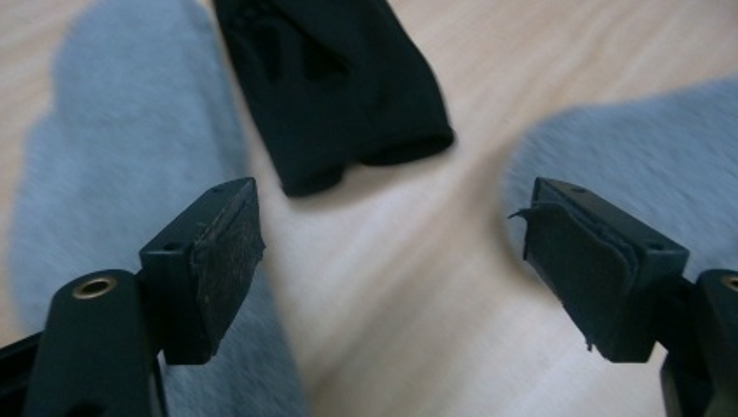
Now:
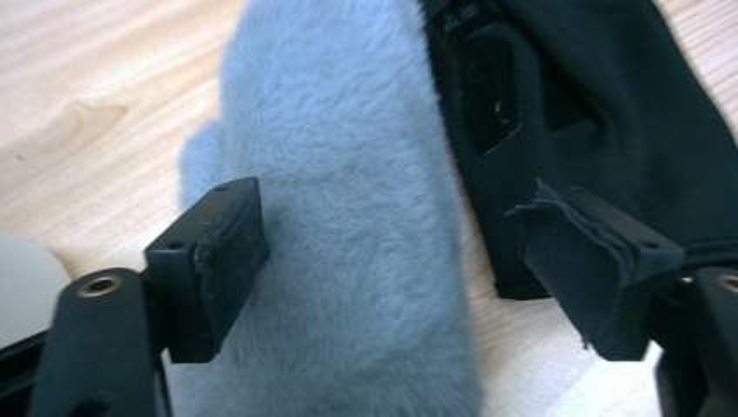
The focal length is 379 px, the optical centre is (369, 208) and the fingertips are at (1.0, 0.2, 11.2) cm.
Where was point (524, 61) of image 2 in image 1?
[289, 39]
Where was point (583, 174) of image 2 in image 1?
[333, 104]
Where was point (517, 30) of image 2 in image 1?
[285, 21]
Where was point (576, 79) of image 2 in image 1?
[326, 46]
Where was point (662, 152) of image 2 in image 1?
[385, 84]
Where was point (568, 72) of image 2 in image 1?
[320, 42]
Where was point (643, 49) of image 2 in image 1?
[373, 25]
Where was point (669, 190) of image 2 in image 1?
[387, 105]
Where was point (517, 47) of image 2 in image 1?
[284, 31]
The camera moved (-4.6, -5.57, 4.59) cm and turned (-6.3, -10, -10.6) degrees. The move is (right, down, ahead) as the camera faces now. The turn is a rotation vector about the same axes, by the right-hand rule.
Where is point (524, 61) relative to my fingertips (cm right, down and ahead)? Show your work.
Same point in image 1: (289, 39)
Lens distortion: small
Without the rotation = (289, 39) rotated by (6.3, 10, 10.6) degrees = (391, -17)
Disparity in x = 391 - 524 = -133 px
Pixels from centre = 391 - 369 = 22 px
Depth = (focal length × move right - pixels from centre × move ahead) / disparity = (379 × (-4.6) - 22 × 4.59) / (-133) = (-1743.4 - 100.98) / (-133) = -1844.38 / (-133) = 13.9 cm
Right of the camera = (x - centre x) × depth / focal length = (524 - 369) × 13.9 / 379 = 5.7 cm
Down from the camera = (y - centre y) × depth / focal length = (61 - 208) × 13.9 / 379 = -5.4 cm
Offset = (right, down, depth) - fingertips = (5.7, -5.4, 13.9) - (1.0, 0.2, 11.2) = (4.7, -5.6, 2.7) cm
Between the fingers? no
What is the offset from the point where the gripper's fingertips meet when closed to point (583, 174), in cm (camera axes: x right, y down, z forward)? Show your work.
Same point in image 1: (333, 104)
Lens distortion: small
Without the rotation = (333, 104) rotated by (6.3, 10, 10.6) degrees = (423, 58)
Disparity in x = 423 - 583 = -160 px
Pixels from centre = 423 - 369 = 54 px
Depth = (focal length × move right - pixels from centre × move ahead) / disparity = (379 × (-4.6) - 54 × 4.59) / (-160) = (-1743.4 - 247.86) / (-160) = -1991.26 / (-160) = 12.4 cm
Right of the camera = (x - centre x) × depth / focal length = (583 - 369) × 12.4 / 379 = 7.0 cm
Down from the camera = (y - centre y) × depth / focal length = (174 - 208) × 12.4 / 379 = -1.1 cm
Offset = (right, down, depth) - fingertips = (7.0, -1.1, 12.4) - (1.0, 0.2, 11.2) = (6.0, -1.3, 1.2) cm
Between the fingers? no
